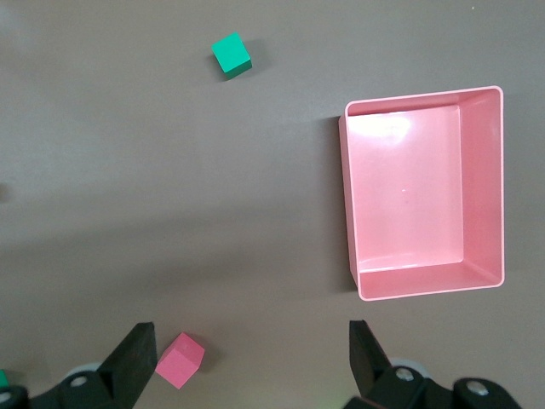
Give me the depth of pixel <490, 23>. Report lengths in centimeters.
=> The camera is 56.8 centimeters from pixel <490, 23>.
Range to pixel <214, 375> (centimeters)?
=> Roughly 67.4 centimeters.
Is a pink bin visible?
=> Yes
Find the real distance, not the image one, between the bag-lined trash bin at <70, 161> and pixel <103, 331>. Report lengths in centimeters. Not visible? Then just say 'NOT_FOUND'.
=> NOT_FOUND
